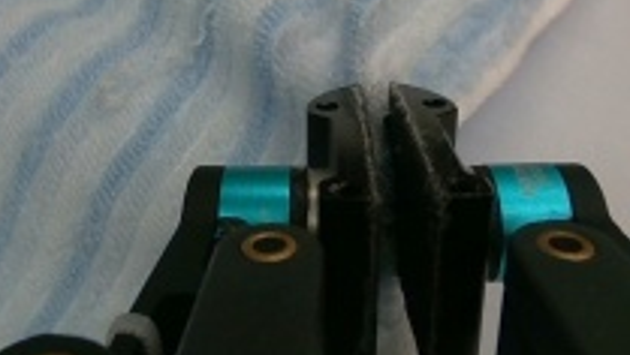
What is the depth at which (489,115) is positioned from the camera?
0.138 metres

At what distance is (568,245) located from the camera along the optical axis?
71 millimetres

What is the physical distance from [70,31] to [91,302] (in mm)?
69

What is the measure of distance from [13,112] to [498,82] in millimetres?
108

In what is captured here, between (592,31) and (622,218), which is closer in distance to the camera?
(622,218)

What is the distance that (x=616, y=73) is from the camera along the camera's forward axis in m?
0.146

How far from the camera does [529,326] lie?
0.066 m

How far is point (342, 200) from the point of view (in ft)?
0.257

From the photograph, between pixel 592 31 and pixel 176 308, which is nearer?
pixel 176 308

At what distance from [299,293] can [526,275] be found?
0.023m

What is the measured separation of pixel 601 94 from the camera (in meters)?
0.144

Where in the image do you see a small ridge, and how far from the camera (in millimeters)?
[302,37], 125 millimeters

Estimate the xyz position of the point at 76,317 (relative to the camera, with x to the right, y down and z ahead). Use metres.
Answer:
(-0.043, 0.025, 0.121)

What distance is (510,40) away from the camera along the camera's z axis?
0.143 metres

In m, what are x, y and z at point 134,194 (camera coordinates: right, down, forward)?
(-0.036, 0.003, 0.130)

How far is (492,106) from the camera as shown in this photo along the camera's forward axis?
14.0cm

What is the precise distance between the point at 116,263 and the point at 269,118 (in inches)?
1.68

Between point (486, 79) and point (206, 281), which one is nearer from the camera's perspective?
point (206, 281)
